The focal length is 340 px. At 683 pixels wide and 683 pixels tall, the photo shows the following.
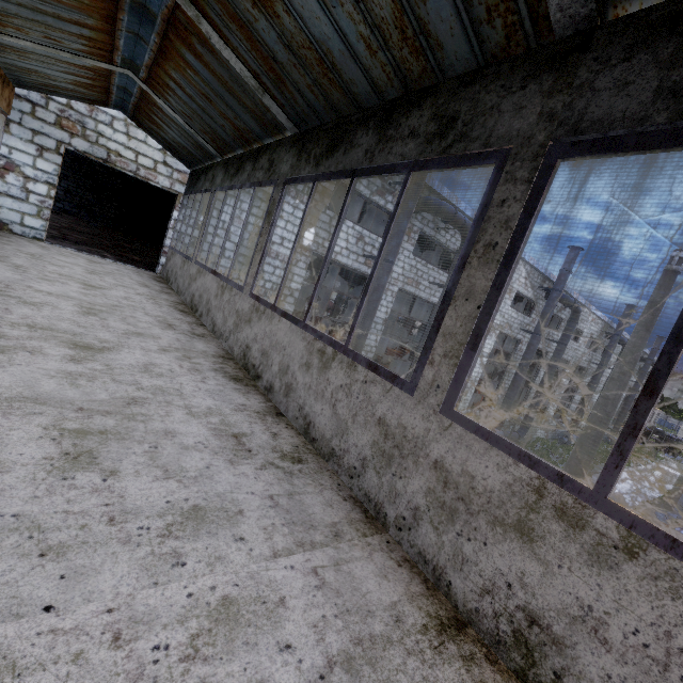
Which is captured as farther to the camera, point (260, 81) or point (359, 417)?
point (260, 81)

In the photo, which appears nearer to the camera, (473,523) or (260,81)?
(473,523)

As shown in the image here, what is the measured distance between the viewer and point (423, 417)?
6.64 feet

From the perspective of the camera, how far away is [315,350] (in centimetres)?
302

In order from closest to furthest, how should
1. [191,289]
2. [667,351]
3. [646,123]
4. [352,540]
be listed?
1. [667,351]
2. [646,123]
3. [352,540]
4. [191,289]

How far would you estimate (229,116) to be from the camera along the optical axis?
4.92 m

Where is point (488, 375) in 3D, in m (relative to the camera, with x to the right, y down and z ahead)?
(20.67, 4.73, 48.09)

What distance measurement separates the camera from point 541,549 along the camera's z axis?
145cm

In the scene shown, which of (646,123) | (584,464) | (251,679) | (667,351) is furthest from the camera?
(584,464)

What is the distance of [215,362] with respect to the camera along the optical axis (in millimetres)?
3984

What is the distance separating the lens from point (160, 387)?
287 centimetres

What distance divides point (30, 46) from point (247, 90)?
148 inches

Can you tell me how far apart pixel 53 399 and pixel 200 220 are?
28.2 ft

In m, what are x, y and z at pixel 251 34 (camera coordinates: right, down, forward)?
(-0.84, -2.84, 3.17)

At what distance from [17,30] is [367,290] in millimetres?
6203

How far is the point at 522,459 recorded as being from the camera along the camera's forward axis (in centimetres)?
157

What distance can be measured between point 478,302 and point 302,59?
282 cm

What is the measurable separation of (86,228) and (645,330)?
2083 cm

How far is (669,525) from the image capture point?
61.8ft

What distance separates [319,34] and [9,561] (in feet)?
12.1

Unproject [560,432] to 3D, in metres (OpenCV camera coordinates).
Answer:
(19.32, 8.04, 30.08)

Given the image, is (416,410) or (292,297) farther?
(292,297)

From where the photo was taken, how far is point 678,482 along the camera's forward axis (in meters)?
21.5
